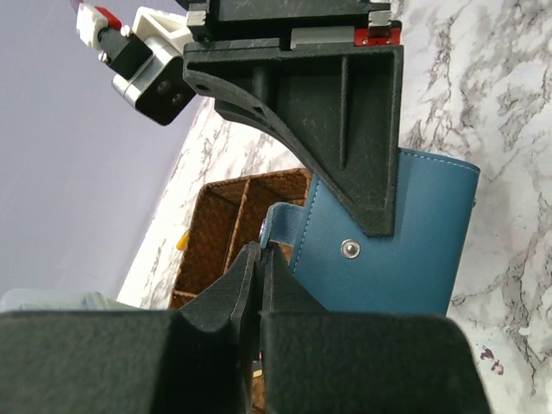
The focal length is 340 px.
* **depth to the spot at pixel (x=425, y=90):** 39.5 centimeters.
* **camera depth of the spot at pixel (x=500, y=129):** 32.5 centimeters.
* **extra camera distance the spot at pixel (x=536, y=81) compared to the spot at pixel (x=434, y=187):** 16.9 centimeters.
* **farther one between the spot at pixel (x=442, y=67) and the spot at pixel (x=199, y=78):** The spot at pixel (x=442, y=67).
